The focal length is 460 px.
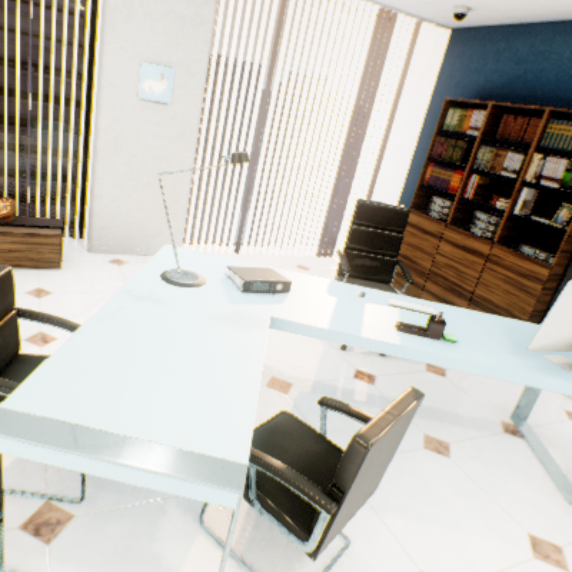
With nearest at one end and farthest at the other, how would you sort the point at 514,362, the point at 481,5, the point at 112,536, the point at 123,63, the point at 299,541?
1. the point at 299,541
2. the point at 112,536
3. the point at 514,362
4. the point at 123,63
5. the point at 481,5

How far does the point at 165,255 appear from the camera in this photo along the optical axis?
115 inches

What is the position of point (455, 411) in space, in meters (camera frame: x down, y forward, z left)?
(0.90, 3.44, -1.20)

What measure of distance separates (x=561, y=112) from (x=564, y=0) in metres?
0.87

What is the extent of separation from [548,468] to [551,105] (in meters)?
3.39

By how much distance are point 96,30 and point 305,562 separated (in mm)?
4696

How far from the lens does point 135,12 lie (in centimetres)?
397

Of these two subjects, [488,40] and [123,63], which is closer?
[123,63]

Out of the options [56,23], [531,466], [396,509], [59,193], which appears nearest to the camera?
[396,509]

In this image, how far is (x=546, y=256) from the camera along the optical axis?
421cm

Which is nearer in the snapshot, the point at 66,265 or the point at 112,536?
the point at 112,536

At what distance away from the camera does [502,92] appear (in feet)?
16.5

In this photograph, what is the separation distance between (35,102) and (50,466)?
196ft

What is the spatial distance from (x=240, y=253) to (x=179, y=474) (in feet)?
14.8

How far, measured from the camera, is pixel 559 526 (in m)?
2.60

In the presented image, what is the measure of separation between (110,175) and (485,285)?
3867 mm

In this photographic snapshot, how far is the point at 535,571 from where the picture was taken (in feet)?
7.48

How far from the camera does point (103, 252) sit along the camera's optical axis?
471 centimetres

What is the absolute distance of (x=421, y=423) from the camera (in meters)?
3.18

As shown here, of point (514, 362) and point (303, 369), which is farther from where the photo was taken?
point (303, 369)

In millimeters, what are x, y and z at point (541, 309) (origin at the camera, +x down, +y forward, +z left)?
(210, 4370, -2283)

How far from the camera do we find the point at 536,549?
2.41 m

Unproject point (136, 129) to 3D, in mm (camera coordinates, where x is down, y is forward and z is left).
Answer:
(-1545, 4375, 1485)
